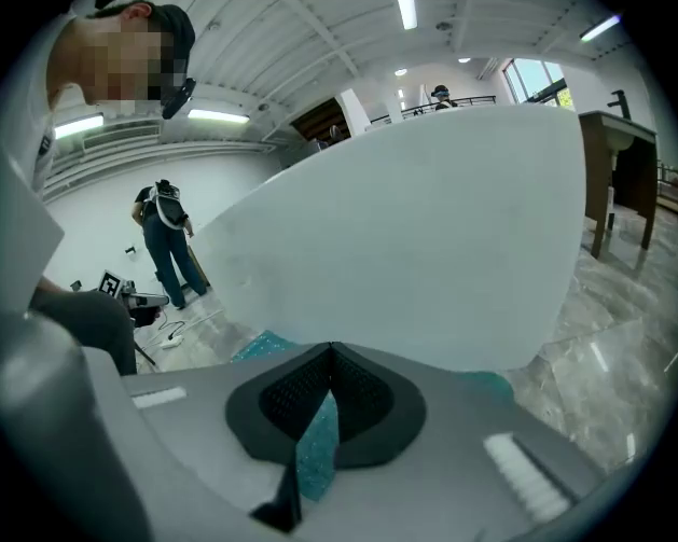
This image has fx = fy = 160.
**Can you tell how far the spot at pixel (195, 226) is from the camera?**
~2665mm

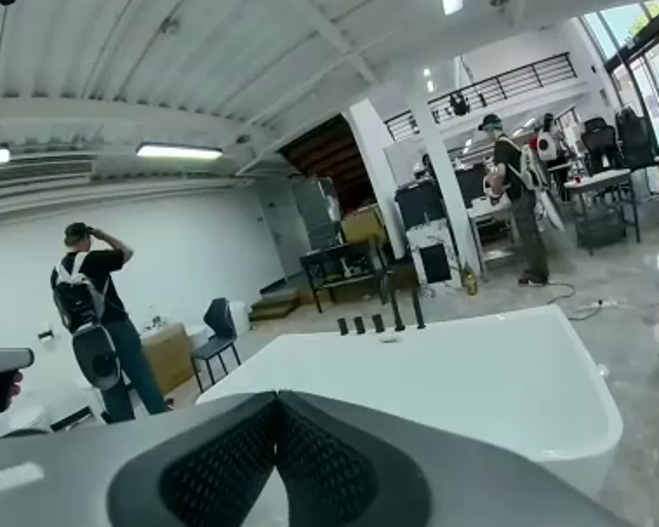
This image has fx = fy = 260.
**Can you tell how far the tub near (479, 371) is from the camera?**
~832mm

